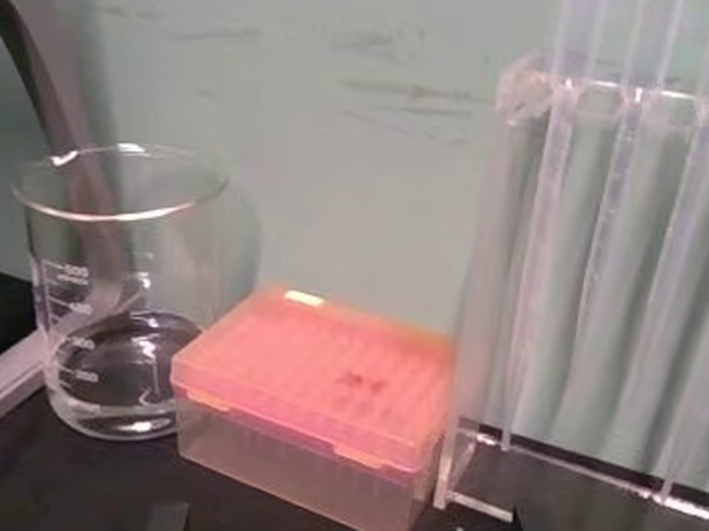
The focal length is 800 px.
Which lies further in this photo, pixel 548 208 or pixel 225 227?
pixel 225 227

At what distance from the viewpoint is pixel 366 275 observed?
1.304 ft

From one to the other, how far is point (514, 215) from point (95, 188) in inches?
7.90

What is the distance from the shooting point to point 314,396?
327 mm

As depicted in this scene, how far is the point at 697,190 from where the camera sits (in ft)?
1.018

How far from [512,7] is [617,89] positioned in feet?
0.204

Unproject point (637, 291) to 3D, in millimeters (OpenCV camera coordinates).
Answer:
(119, 11, 343)

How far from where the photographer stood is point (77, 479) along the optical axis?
344mm

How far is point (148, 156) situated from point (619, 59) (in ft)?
0.714

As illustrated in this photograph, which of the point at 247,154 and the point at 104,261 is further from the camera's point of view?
the point at 247,154

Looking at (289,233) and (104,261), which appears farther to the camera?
(289,233)

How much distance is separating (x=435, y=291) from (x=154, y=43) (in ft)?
0.611

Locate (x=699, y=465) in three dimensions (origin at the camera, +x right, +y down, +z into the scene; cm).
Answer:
(15.4, 8.9, 36.0)

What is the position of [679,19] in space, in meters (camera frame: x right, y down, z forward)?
(0.119, -0.090, 0.296)

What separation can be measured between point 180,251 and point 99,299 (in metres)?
0.040

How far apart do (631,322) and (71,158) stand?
270 millimetres

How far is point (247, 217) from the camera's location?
1.354 feet

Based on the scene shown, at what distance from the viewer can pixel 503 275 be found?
355mm

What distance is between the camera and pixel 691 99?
274 millimetres

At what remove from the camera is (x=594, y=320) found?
0.356 metres

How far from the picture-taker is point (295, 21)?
35.9 centimetres
